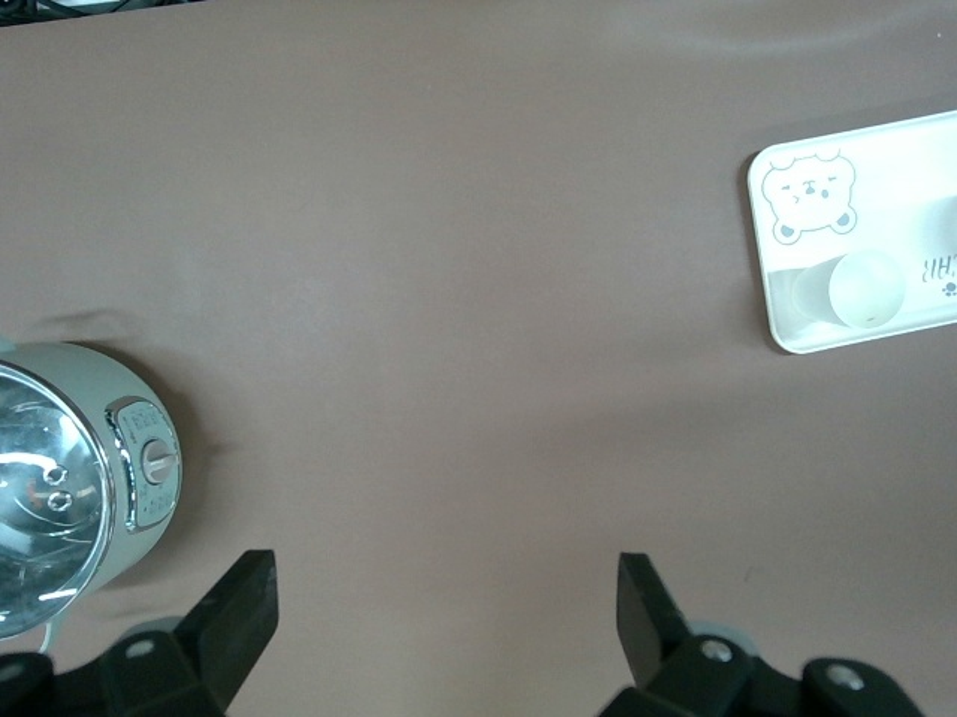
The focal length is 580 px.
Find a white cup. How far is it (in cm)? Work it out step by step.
Pixel: (856, 290)
Opposite edges: (849, 254), (849, 326)
Size in pixels = 326 - 254 = 72 px
Actual size ≈ 6.7 cm
Depth = focal length * actual size / size in pixels = 580 * 6.7 / 72 = 54.0 cm
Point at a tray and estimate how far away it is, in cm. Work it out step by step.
Pixel: (856, 208)
Opposite edges: (846, 131), (885, 335)
Size in pixels = sqrt((885 - 846)^2 + (335 - 131)^2) = 208 px
Actual size ≈ 22.2 cm
Depth = focal length * actual size / size in pixels = 580 * 22.2 / 208 = 61.9 cm
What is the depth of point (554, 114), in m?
0.598
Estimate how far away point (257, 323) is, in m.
0.602
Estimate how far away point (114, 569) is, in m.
0.516
